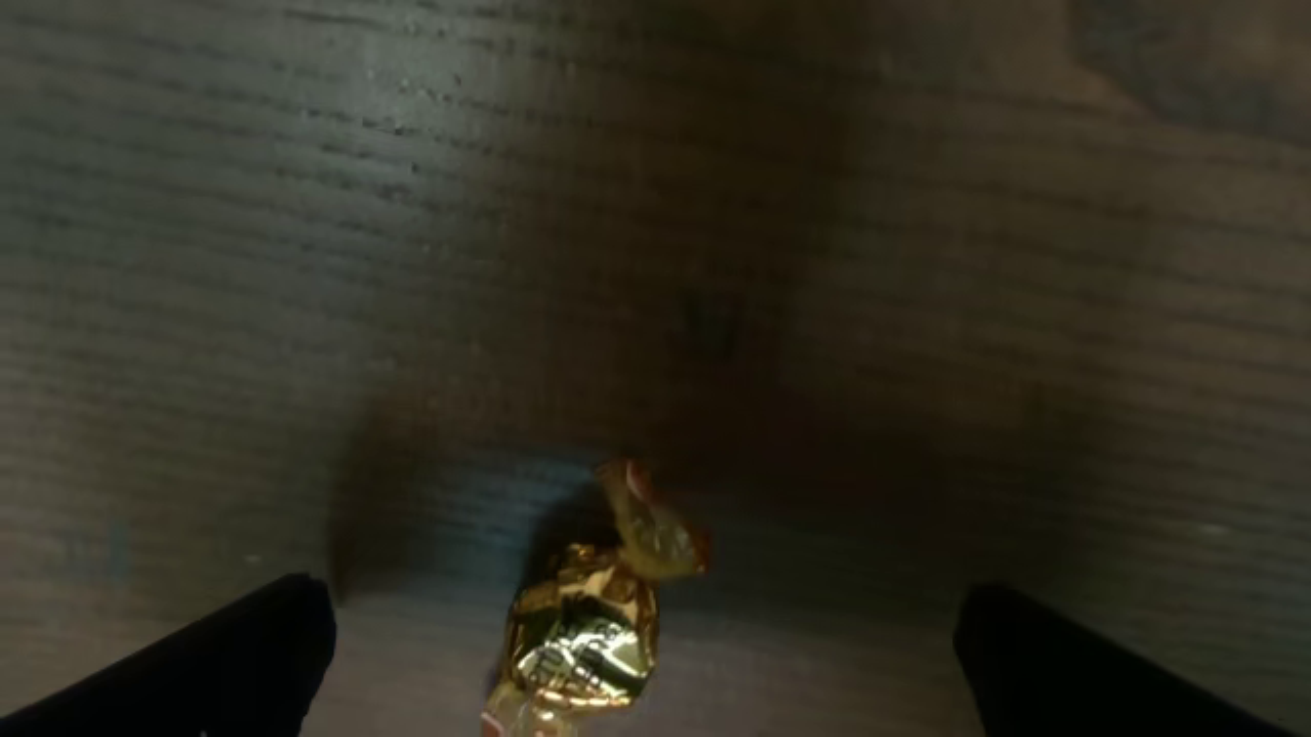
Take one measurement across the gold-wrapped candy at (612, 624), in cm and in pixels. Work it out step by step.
True size ~ 1.9 cm
Endpoints: (534, 585), (656, 647)
Apparent size = sqrt((656 - 534)**2 + (647 - 585)**2) = 137 px
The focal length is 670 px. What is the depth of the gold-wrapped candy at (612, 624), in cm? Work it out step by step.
Distance from the camera = focal length * true size / apparent size = 670 * 1.9 / 137 = 9.3 cm
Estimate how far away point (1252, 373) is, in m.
0.093
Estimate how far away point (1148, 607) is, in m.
0.107
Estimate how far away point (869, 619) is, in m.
0.107
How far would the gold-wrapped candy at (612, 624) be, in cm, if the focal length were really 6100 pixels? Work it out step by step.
Distance from the camera = focal length * true size / apparent size = 6100 * 1.9 / 137 = 84.6 cm
